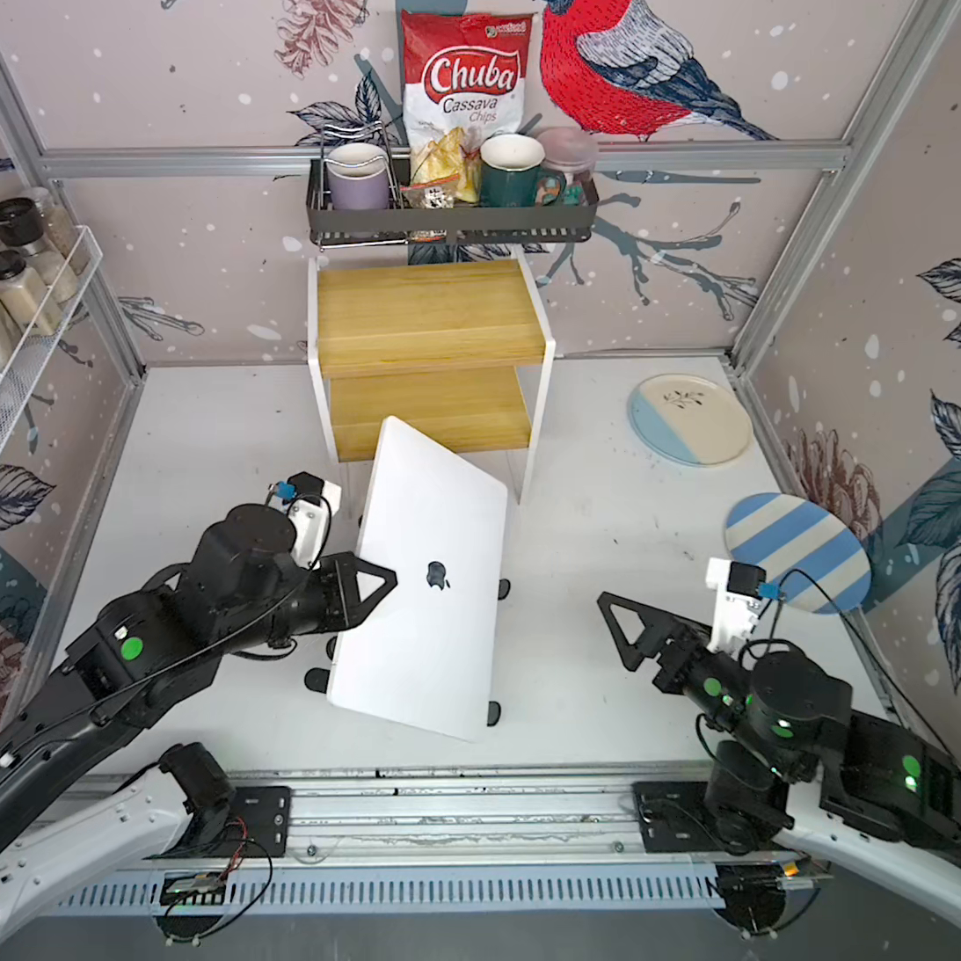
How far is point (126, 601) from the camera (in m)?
0.472
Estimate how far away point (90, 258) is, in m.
0.934
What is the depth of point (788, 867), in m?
0.708
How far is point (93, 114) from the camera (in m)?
0.906
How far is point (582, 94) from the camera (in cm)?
92.2
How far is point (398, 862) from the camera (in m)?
0.719
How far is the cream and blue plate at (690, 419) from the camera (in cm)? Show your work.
Edge pixels: (630, 419), (750, 419)
Actual size ≈ 21.5 cm
Size in the image = 750 − 630 = 120 px
Focal length ≈ 640 px
Depth = focal length × actual size ÷ size in the image = 640 × 21.5 ÷ 120 = 114.7 cm
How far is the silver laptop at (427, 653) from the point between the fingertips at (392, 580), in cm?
9.7
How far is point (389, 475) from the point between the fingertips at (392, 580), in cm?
11.0
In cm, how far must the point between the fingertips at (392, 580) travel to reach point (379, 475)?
11.0
